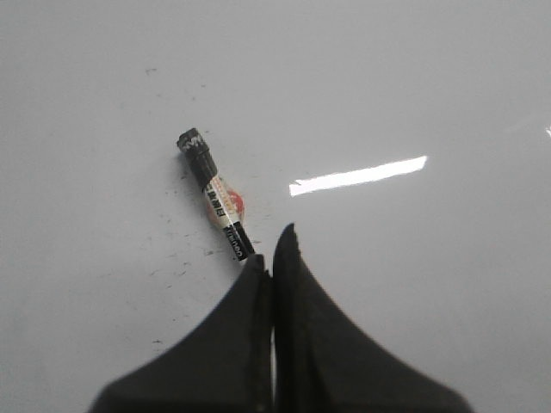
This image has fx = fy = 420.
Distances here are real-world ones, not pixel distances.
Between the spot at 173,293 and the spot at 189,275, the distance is 1.9 centimetres.
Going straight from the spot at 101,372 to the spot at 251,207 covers 17.6 centimetres.
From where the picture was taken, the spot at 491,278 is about 34.6 centimetres away.
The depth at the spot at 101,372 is 33.8 centimetres.
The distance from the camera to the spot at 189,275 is 34.3 centimetres.
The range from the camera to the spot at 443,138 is 35.3 centimetres.
